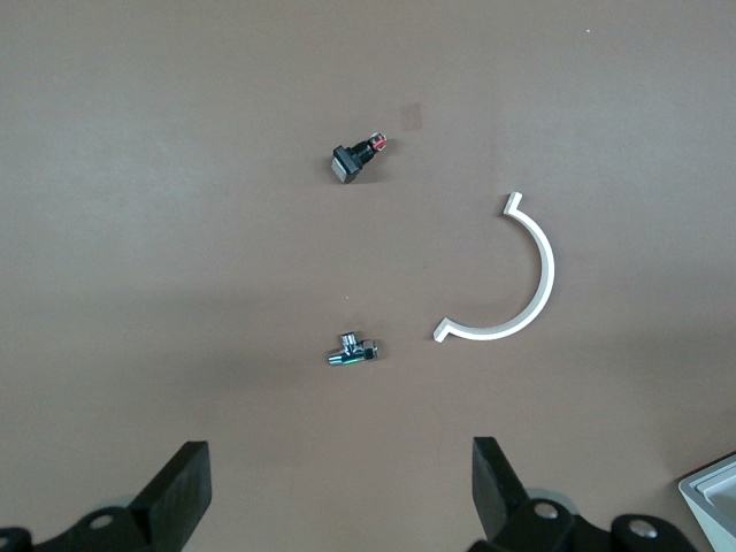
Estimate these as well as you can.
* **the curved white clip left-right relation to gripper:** Right.
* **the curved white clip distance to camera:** 52.4 centimeters.
